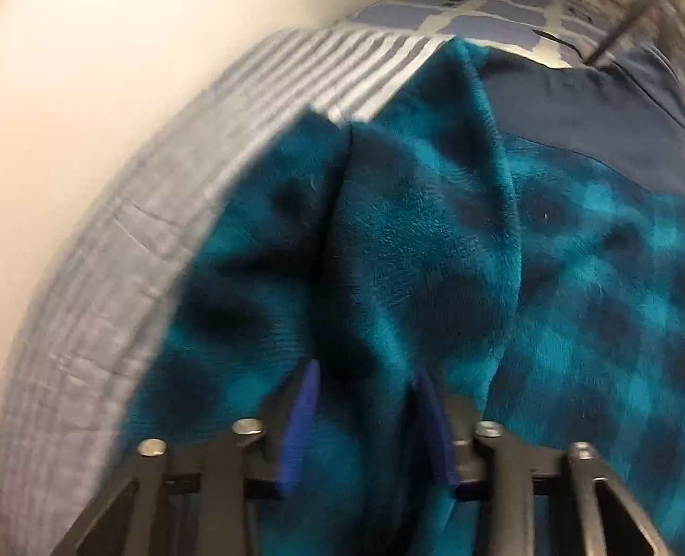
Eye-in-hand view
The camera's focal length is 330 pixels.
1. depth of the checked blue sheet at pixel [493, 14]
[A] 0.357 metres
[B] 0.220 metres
[A] 0.357 metres
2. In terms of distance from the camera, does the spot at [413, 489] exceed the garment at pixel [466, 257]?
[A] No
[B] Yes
[A] No
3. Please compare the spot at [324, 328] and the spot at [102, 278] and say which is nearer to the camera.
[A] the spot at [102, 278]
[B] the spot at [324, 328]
[B] the spot at [324, 328]
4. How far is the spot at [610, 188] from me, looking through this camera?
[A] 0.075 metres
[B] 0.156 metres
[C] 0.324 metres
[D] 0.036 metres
[B] 0.156 metres
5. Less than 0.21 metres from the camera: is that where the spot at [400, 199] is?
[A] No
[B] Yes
[B] Yes
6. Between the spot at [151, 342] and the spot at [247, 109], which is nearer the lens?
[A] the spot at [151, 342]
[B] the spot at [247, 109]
[A] the spot at [151, 342]
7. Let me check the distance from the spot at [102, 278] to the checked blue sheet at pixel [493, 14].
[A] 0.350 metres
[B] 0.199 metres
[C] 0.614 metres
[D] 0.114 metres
[C] 0.614 metres
